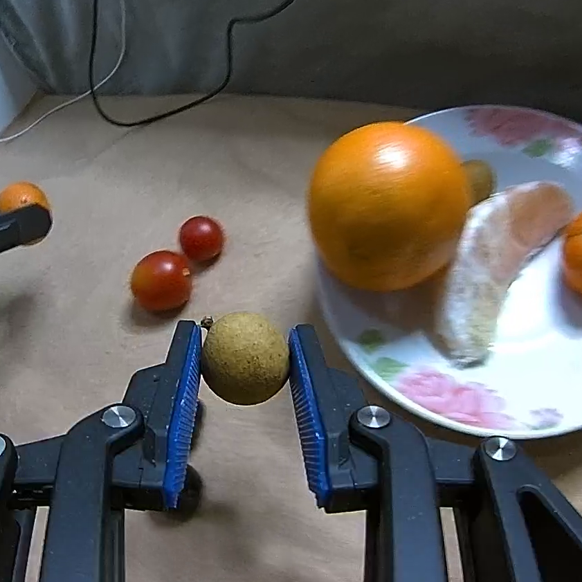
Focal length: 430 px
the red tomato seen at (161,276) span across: 3 centimetres
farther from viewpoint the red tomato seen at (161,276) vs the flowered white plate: the red tomato
